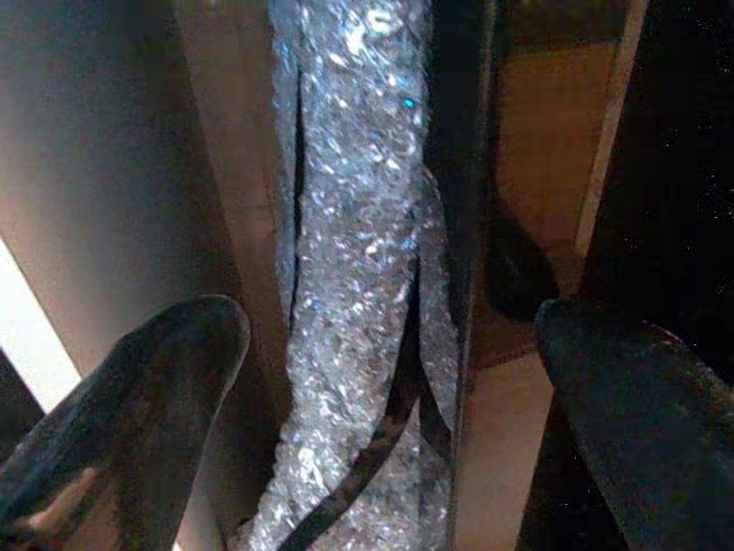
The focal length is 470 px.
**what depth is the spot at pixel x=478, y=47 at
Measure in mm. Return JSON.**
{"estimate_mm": 72}

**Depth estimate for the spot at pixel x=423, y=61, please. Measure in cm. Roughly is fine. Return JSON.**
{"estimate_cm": 9}

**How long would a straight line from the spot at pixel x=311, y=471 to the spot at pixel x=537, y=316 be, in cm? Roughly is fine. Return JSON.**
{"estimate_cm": 10}

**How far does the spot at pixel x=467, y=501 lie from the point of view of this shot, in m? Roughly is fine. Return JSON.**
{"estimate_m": 0.13}

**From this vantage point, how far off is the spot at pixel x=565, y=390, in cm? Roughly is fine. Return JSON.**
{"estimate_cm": 9}

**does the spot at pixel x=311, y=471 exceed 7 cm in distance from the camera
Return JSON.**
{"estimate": true}

